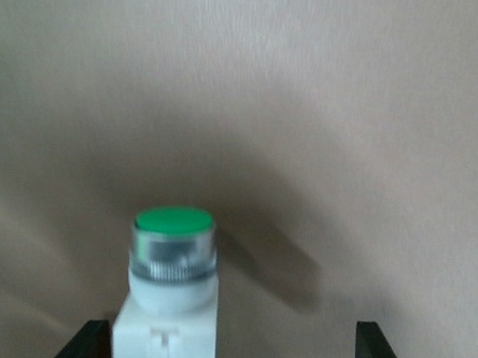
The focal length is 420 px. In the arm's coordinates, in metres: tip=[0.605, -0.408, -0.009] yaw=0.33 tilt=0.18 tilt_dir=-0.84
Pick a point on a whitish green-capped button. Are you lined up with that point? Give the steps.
Whitish green-capped button: pixel (168, 315)
Going straight down, the gripper lands at: (234, 329)
Gap right in the picture ≈ -0.018 m
Gap up in the picture ≈ 0.031 m
Picture right, in the arm's axes = (cos(yaw), sin(yaw)) = (cos(0.33), sin(0.33)) = (0.946, 0.324)
Picture up, in the arm's axes = (-sin(yaw), cos(yaw)) = (-0.324, 0.946)
Move = gap right × picture right + gap up × picture up = -0.018 × (0.946, 0.324) + 0.031 × (-0.324, 0.946) = (-0.027, 0.023) m
Goal = tip + move = (0.605, -0.408) + (-0.027, 0.023) = (0.578, -0.385) m
Distance to move = √((-0.027)² + 0.023²) = 0.035 m
Lined up (within 0.02 m)? 0.035 ≥ 0.02, so no
